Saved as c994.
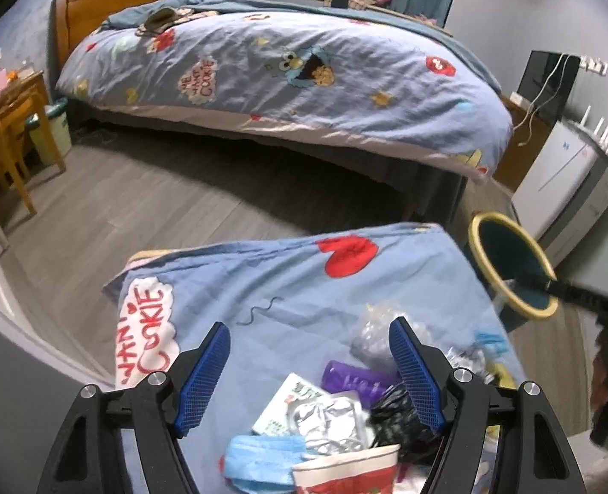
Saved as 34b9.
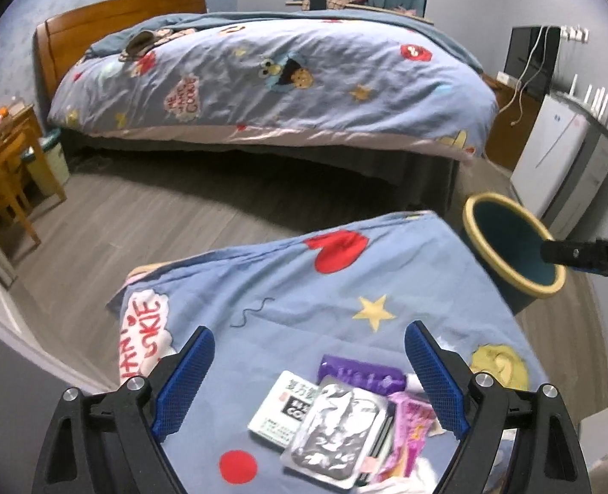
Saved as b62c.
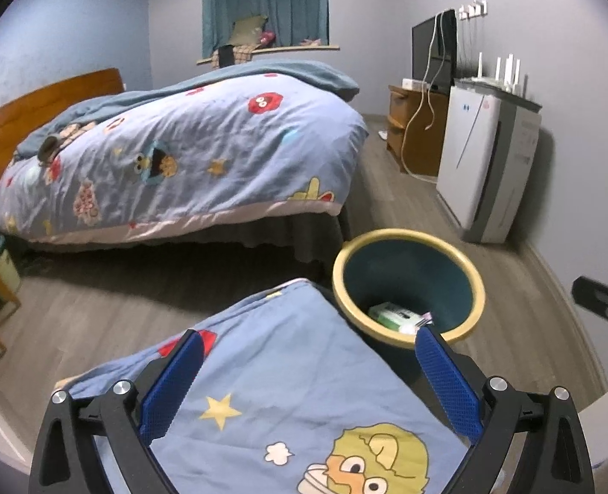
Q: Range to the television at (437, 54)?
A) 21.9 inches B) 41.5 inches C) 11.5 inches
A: B
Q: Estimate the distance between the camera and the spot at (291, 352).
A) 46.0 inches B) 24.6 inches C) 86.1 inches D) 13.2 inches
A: D
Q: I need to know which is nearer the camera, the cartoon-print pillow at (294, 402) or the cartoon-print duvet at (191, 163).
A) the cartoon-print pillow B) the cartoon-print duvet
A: A
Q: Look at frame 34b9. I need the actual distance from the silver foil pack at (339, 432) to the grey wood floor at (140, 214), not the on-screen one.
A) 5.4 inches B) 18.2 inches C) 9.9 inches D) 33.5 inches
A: D
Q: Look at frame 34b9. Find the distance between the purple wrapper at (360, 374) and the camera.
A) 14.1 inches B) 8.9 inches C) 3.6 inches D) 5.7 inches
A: B
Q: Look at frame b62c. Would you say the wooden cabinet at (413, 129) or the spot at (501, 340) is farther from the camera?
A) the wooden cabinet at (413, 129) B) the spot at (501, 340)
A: A
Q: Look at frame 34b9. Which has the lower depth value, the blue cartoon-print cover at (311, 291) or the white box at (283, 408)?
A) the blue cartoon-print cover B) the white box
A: B
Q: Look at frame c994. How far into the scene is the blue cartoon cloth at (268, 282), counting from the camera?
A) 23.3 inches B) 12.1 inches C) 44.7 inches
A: B
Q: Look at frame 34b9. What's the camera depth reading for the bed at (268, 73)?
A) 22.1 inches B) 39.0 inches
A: A
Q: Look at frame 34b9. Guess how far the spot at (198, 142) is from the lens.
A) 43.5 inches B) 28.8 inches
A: B
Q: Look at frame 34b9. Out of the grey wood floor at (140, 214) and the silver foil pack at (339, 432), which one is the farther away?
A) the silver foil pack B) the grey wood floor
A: B
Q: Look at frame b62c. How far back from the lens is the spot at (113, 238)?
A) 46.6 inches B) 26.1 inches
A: B
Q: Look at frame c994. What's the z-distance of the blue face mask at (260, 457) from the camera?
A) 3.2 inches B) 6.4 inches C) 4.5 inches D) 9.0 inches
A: B
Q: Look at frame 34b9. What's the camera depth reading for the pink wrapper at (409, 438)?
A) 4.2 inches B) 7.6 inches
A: B
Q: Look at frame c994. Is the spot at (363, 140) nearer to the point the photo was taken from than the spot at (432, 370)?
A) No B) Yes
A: A
